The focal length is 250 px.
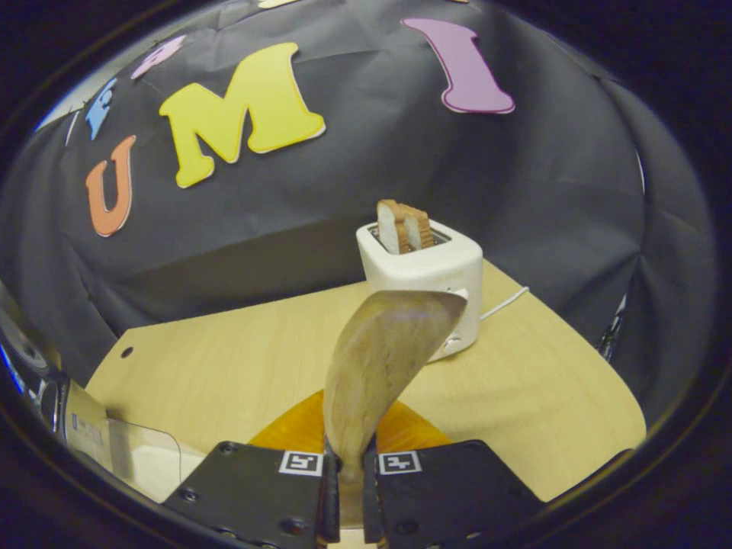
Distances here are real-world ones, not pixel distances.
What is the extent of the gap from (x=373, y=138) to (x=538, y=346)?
0.450 meters

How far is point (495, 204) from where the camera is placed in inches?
17.57

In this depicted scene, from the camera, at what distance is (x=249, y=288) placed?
54.1 cm

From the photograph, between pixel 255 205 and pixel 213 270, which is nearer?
pixel 255 205

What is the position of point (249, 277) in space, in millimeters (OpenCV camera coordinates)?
(-261, 2, 526)

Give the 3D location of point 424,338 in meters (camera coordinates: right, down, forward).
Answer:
(0.017, 0.020, 0.067)

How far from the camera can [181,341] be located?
1.516 feet

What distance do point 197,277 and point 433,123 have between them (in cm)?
64.2

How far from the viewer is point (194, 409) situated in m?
0.273

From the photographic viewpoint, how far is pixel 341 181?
423mm

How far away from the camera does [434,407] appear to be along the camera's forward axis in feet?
0.785

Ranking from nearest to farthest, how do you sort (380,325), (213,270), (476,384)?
(380,325)
(476,384)
(213,270)

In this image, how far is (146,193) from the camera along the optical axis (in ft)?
1.371

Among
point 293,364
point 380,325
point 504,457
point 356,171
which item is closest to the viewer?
point 380,325

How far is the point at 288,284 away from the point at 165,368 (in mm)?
366

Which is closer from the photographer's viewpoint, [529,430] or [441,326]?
[441,326]

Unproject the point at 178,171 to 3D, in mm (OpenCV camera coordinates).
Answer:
(-411, -282, 403)

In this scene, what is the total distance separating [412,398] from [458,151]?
45.6 centimetres

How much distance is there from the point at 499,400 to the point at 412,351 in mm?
252

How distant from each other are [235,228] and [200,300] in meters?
0.267

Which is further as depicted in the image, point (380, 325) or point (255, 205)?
point (255, 205)

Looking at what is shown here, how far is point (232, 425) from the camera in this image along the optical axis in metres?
0.245

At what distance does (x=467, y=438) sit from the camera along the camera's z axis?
192mm
